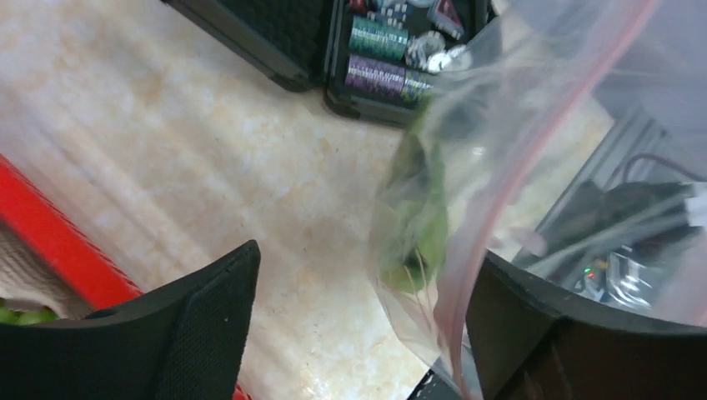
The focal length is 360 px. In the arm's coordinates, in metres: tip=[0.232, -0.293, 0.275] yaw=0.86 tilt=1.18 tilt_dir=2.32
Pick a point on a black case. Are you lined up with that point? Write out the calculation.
Black case: pixel (286, 33)
Where the gripper would land if lowered straight down: (294, 286)
Offset right in the image ≈ -0.032 m
Offset up in the image ≈ 0.260 m
Image right, in the arm's axes = (cos(yaw), sin(yaw)) = (cos(0.86), sin(0.86)) = (0.652, 0.758)
Image up, in the arm's axes = (-sin(yaw), cos(yaw)) = (-0.758, 0.652)
Move = offset right × image right + offset up × image up = -0.032 × (0.652, 0.758) + 0.260 × (-0.758, 0.652) = (-0.218, 0.145) m
Target = tip + move = (0.232, -0.293) + (-0.218, 0.145) = (0.014, -0.148) m
Length of the move = √((-0.218)² + 0.145²) = 0.262 m
Lined up (within 0.02 m)? 0.262 ≥ 0.02, so no
